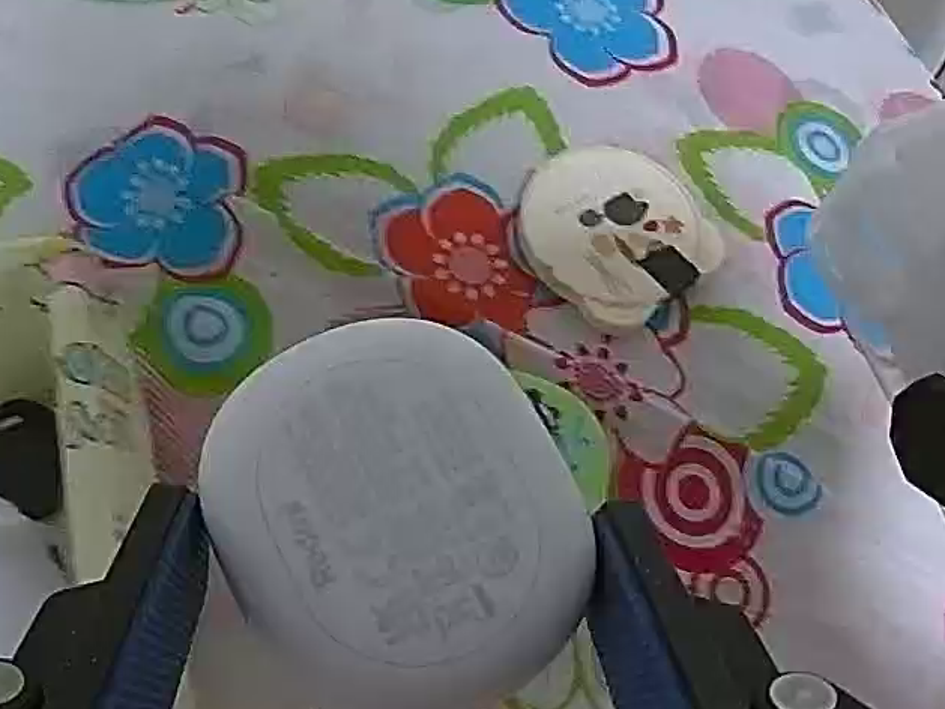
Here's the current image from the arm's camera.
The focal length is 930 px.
(1) In this image, is the rounded white charger at 391,508 narrower than 7 centimeters?
(A) Yes (B) No
Solution: (A)
(2) Please tell me the depth of the rounded white charger at 391,508 as seen from the camera.
(A) 10.5 centimeters (B) 53.6 centimeters (C) 18.1 centimeters (D) 31.2 centimeters
Solution: (A)
